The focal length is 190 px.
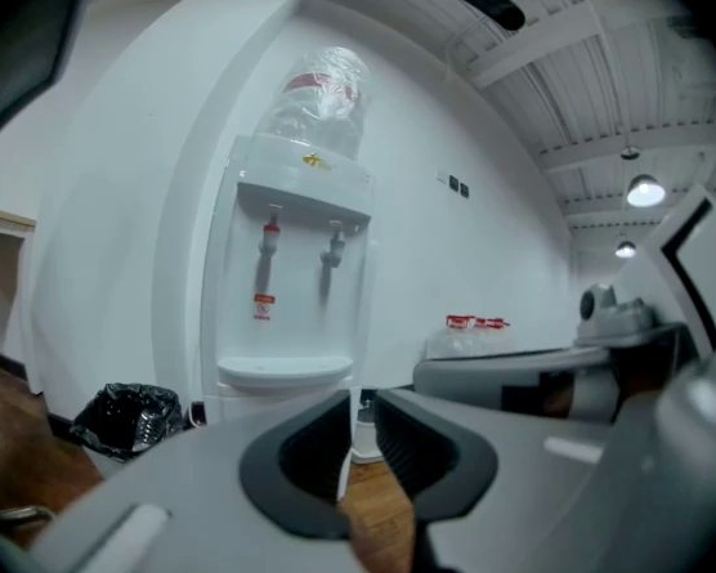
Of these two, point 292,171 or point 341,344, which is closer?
point 292,171

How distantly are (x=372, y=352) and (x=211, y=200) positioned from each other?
891 millimetres

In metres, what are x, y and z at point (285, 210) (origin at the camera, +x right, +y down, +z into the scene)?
(-0.123, -0.132, 0.307)

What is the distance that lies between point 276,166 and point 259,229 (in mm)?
108

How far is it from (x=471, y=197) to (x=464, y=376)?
5.155 ft

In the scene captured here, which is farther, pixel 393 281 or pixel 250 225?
pixel 393 281

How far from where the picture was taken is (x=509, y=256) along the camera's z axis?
4.900 ft

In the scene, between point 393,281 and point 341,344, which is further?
point 393,281

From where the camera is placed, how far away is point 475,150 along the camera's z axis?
1.338m

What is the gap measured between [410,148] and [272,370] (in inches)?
49.50

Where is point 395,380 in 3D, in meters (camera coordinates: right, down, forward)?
(0.201, 0.483, 0.923)

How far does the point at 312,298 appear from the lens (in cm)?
34.2

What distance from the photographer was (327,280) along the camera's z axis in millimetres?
355

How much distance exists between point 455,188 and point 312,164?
1.208 m

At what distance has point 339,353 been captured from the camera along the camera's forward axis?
360mm

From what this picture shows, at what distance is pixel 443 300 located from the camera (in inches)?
42.31

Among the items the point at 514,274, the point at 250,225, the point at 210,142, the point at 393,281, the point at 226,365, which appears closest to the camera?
the point at 226,365

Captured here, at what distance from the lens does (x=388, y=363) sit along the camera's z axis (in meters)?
0.899

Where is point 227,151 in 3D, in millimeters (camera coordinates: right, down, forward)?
(-470, -508, 543)

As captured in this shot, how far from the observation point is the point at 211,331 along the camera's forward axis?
0.237m

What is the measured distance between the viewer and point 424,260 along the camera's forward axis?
1003 millimetres

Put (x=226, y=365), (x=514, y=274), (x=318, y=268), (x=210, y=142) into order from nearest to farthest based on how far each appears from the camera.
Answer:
(x=226, y=365) → (x=318, y=268) → (x=210, y=142) → (x=514, y=274)

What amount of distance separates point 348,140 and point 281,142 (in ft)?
0.616
